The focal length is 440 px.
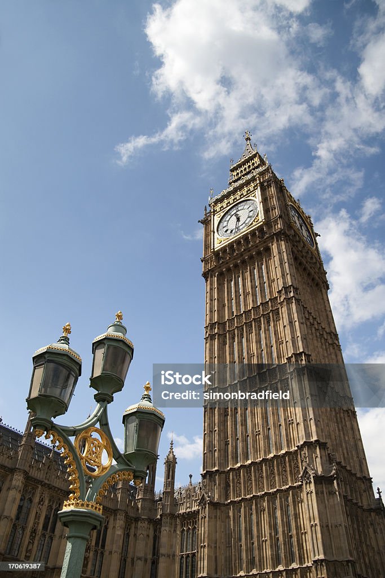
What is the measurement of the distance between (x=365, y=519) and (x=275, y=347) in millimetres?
12798

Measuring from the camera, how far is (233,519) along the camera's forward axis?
95.9ft

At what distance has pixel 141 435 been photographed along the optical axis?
29.2 feet

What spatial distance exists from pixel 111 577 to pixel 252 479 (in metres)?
12.1

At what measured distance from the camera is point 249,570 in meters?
26.7

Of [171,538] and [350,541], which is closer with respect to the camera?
[350,541]

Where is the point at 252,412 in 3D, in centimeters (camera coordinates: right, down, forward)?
(448, 915, 3281)

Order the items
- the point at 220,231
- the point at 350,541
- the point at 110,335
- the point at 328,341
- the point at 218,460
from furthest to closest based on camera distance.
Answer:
the point at 220,231
the point at 328,341
the point at 218,460
the point at 350,541
the point at 110,335

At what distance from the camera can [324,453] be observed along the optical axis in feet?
88.8

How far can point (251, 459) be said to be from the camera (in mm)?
30516

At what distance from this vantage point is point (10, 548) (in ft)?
85.4

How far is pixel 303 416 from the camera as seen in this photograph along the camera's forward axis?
1128 inches

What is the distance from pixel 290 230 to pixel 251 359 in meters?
14.6

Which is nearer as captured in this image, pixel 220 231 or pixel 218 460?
pixel 218 460

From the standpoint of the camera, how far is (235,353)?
37.2 metres

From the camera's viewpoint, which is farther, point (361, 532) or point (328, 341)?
point (328, 341)

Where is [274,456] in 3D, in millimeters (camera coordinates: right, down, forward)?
(5419, 11118, 29281)

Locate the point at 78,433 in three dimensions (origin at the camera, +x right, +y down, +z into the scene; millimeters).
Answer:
(-2060, 2605, 7988)

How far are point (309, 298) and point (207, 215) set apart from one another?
1694 centimetres

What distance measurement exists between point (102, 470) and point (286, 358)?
1028 inches

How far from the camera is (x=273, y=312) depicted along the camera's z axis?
36375mm

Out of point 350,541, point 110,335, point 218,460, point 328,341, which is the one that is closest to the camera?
point 110,335

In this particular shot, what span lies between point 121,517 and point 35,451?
833 centimetres
